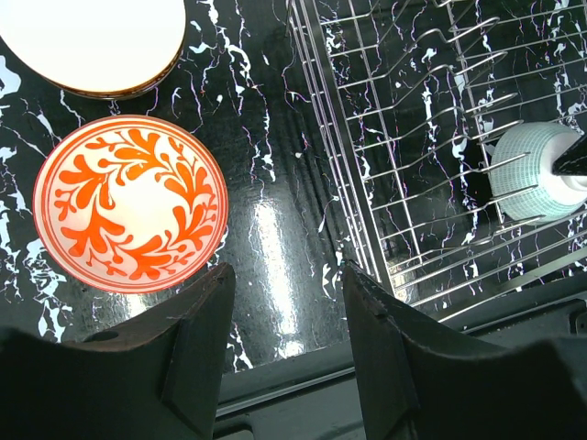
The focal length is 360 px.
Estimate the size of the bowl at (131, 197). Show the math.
Real size ≈ 11.5 cm
Edges: (130, 115), (130, 292)
Apparent size = 292 - 115 = 177 px
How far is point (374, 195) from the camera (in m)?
0.37
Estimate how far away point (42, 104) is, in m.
0.29
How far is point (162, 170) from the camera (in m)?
0.27
